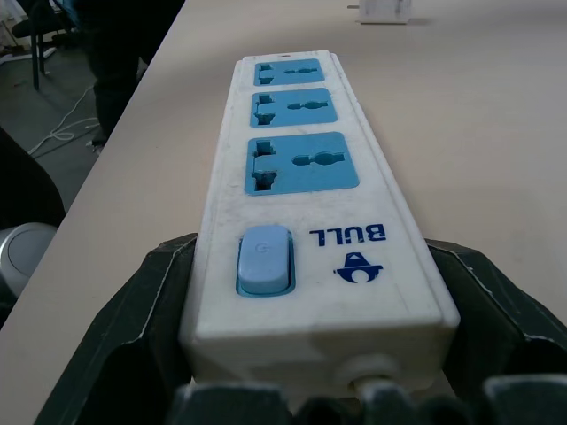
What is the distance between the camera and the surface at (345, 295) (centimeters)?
Depth: 6.8 cm.
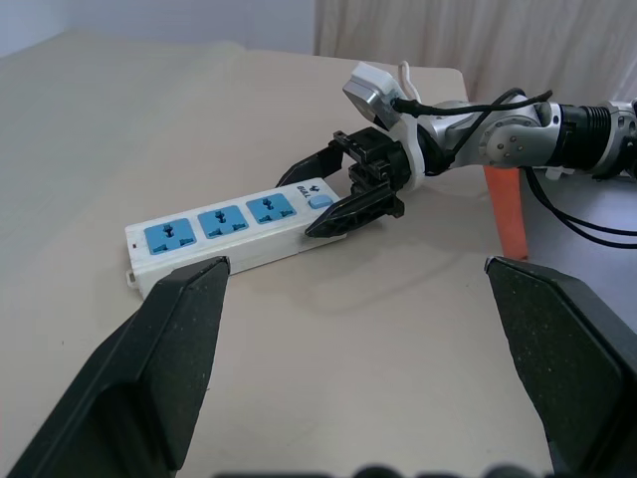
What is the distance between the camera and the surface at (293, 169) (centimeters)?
Depth: 36.8 cm.
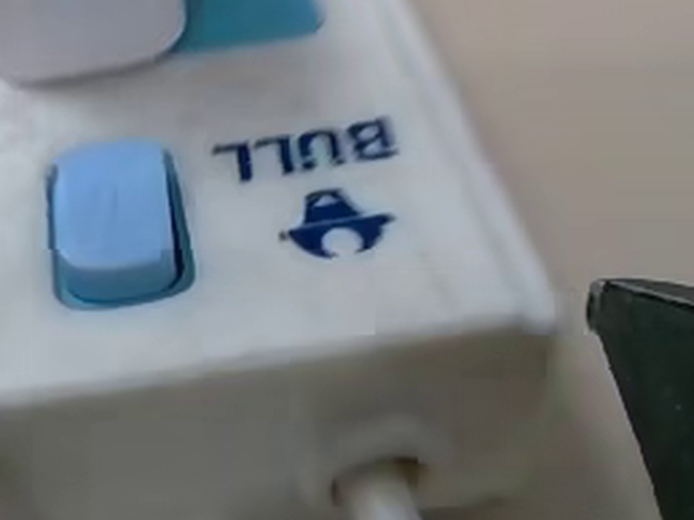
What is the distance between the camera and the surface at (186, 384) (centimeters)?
Depth: 9.3 cm.
